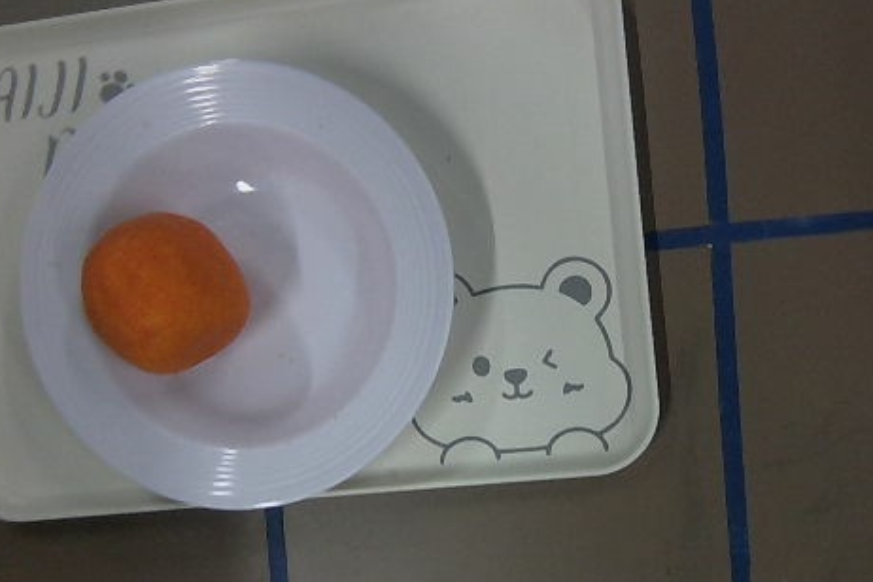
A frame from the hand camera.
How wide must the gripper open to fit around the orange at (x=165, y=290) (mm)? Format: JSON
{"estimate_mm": 71}
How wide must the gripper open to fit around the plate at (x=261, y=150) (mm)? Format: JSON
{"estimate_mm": 226}
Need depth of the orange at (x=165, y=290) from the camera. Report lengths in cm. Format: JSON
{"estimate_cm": 40.1}
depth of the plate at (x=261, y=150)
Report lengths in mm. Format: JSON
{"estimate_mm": 453}
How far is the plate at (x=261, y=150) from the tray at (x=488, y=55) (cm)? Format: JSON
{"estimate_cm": 12.6}
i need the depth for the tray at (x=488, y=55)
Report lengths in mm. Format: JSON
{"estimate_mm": 447}
